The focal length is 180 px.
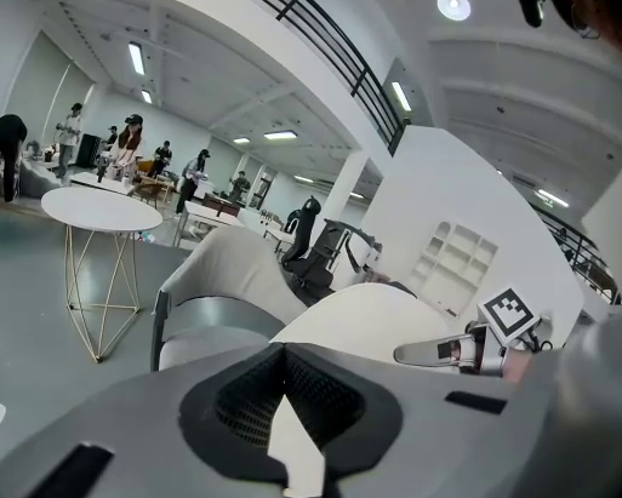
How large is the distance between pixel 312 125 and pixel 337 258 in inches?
102.68

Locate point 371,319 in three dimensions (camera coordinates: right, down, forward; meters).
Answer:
(0.095, 0.107, 0.269)

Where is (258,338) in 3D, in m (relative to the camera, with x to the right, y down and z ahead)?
(-0.188, 0.339, 0.622)

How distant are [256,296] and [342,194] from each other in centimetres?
261.2

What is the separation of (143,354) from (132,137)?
2257 millimetres

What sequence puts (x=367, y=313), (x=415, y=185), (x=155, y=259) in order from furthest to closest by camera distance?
(x=415, y=185)
(x=155, y=259)
(x=367, y=313)

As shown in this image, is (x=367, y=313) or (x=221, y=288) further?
(x=221, y=288)

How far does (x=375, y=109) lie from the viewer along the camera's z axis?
2792 mm

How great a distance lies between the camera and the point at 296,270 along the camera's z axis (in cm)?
179.1

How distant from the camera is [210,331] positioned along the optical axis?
0.523 m

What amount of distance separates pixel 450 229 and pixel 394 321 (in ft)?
9.730

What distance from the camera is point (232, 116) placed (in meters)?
3.510

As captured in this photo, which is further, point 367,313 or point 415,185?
point 415,185

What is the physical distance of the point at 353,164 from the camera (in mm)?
2897

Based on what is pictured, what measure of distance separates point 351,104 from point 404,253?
2.374 metres

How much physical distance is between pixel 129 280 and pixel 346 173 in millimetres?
3120

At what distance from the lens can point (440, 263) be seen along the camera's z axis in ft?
8.094

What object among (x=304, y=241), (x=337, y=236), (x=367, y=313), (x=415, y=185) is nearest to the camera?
(x=367, y=313)

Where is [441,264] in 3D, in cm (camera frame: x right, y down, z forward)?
(192.2, 21.5, 245.6)

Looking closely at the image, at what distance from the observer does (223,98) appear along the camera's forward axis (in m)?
2.923

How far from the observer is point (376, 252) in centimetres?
284.2

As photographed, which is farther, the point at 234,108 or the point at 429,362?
the point at 234,108

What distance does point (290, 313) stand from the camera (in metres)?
0.640
